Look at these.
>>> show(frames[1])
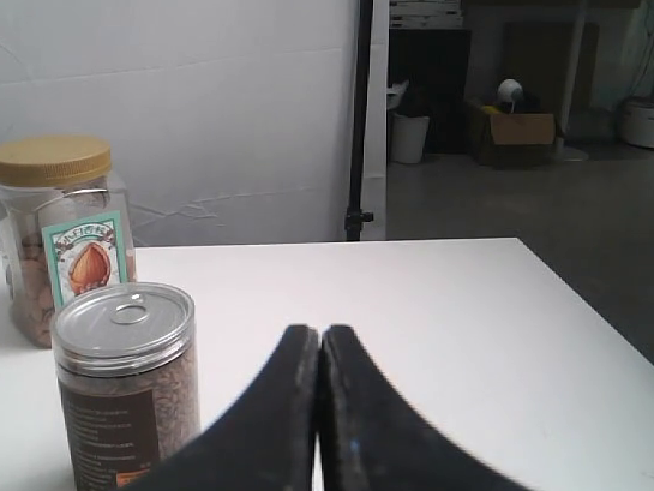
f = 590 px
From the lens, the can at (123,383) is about 11.9 inches away.
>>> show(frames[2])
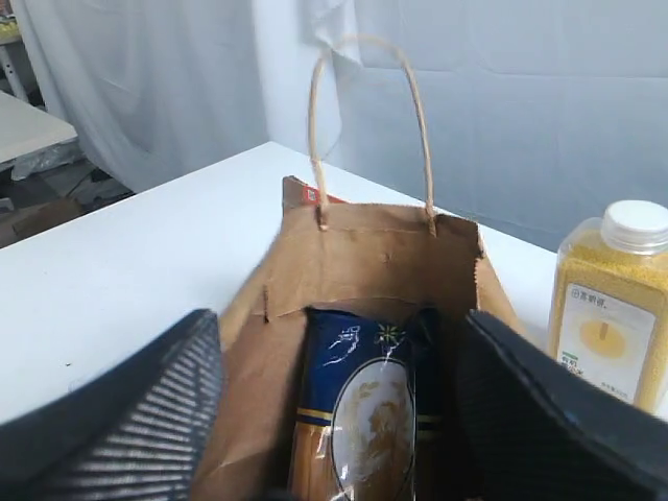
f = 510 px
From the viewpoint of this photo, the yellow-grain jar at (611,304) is 14.3 inches away.
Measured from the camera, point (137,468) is 2.9 inches away.
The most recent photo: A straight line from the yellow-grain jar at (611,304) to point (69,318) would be 21.6 inches long.
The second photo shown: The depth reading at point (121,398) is 3.0 inches.
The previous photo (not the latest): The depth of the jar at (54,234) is 18.5 inches.
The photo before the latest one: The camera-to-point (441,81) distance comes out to 171.1 inches.
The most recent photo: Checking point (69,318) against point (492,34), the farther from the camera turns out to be point (492,34).
